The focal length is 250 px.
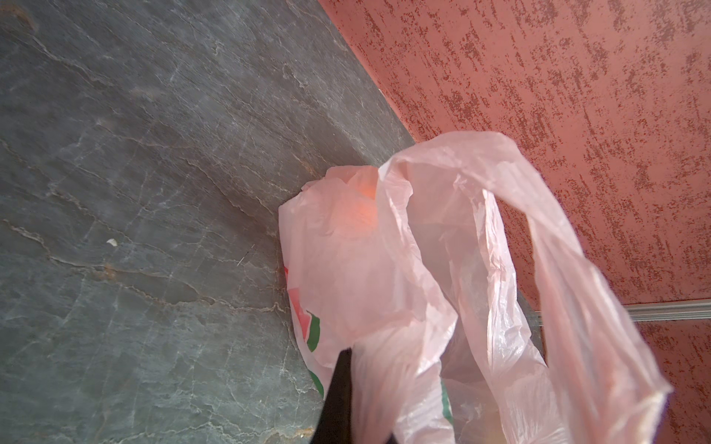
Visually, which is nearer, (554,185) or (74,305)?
(74,305)

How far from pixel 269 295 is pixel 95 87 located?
207 mm

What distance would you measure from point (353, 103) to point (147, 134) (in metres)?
0.314

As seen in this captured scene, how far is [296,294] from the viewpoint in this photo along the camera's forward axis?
0.241m

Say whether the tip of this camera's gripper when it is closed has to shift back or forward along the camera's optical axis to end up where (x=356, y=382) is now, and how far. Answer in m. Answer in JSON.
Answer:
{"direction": "back", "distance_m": 0.018}

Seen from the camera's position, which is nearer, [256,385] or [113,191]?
[113,191]

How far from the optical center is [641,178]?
49.4 centimetres

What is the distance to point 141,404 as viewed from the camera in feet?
0.528

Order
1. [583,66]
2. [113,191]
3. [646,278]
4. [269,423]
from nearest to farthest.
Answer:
[113,191], [269,423], [583,66], [646,278]

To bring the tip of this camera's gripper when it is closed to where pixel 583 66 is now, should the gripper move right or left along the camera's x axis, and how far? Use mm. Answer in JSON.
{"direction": "right", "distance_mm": 383}

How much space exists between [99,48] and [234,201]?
15.1 centimetres

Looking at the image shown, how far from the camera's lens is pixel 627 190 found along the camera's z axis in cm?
51.6

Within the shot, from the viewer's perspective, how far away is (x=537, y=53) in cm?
42.3

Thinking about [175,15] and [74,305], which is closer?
[74,305]

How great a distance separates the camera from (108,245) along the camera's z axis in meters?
0.172

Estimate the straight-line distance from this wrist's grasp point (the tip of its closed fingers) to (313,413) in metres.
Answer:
0.187

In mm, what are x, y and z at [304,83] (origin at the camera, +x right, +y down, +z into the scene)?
(-70, -187, 364)

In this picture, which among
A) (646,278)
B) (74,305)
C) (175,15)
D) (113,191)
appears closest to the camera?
(74,305)

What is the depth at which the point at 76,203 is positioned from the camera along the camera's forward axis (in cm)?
16.7

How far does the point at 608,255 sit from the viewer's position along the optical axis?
2.087 ft

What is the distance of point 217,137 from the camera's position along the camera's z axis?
24.9 cm

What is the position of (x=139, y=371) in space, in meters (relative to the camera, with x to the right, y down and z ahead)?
(-0.141, 0.093, 0.165)

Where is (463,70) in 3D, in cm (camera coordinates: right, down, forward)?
(21.1, -26.6, 47.7)

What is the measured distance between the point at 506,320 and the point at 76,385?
0.953 ft

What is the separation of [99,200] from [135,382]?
11.8 cm

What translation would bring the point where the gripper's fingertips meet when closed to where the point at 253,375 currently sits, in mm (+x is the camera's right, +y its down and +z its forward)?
(-82, 71, 116)

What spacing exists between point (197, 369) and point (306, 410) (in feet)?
0.342
